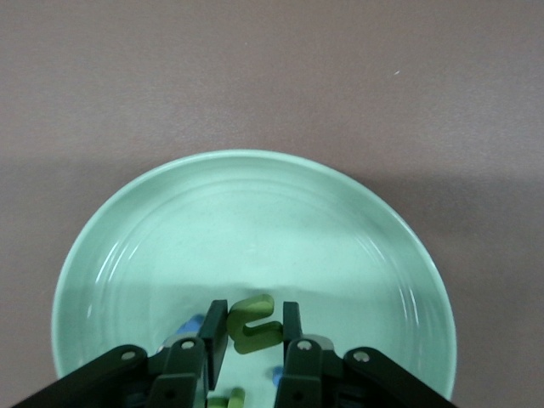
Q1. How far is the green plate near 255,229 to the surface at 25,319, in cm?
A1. Approx. 15.3 cm

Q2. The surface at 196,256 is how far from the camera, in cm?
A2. Approx. 18.0 cm

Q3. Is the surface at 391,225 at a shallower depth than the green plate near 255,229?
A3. Yes

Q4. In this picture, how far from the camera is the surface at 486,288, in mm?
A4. Approx. 176 mm

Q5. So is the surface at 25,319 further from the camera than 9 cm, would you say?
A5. Yes

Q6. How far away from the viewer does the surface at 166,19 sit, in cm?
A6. Approx. 16.8 cm

